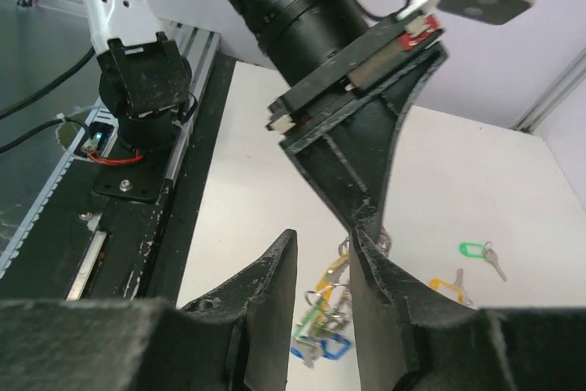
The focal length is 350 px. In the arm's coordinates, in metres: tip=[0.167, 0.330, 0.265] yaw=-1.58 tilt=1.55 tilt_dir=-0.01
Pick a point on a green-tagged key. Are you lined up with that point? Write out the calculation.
Green-tagged key: at (471, 248)
Going straight down, the gripper lands at: (255, 368)
Gap right in the image ~ 0.306 m
Gap up in the image ~ 0.186 m
Image right, in the arm's axes = (cos(yaw), sin(yaw)) = (cos(-1.58), sin(-1.58)) = (-0.009, -1.000)
Image up, in the arm's axes = (-sin(yaw), cos(yaw)) = (1.000, -0.009)
Move = gap right * image right + gap up * image up = 0.306 * (-0.009, -1.000) + 0.186 * (1.000, -0.009) = (0.183, -0.308) m
Goal = tip + move = (0.167, 0.330) + (0.183, -0.308) = (0.350, 0.022) m
Length of the move = sqrt(0.183**2 + (-0.308)**2) = 0.358 m
Lined up (within 0.02 m)? 0.358 >= 0.02, so no
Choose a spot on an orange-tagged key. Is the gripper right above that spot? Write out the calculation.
Orange-tagged key: at (454, 287)
Going straight down, the gripper lands at: (255, 368)
Gap right in the image ~ 0.258 m
Gap up in the image ~ 0.116 m
Image right, in the arm's axes = (cos(yaw), sin(yaw)) = (cos(-1.58), sin(-1.58)) = (-0.009, -1.000)
Image up, in the arm's axes = (-sin(yaw), cos(yaw)) = (1.000, -0.009)
Move = gap right * image right + gap up * image up = 0.258 * (-0.009, -1.000) + 0.116 * (1.000, -0.009) = (0.114, -0.259) m
Goal = tip + move = (0.167, 0.330) + (0.114, -0.259) = (0.281, 0.071) m
Length of the move = sqrt(0.114**2 + (-0.259)**2) = 0.283 m
Lined up (within 0.02 m)? 0.283 >= 0.02, so no
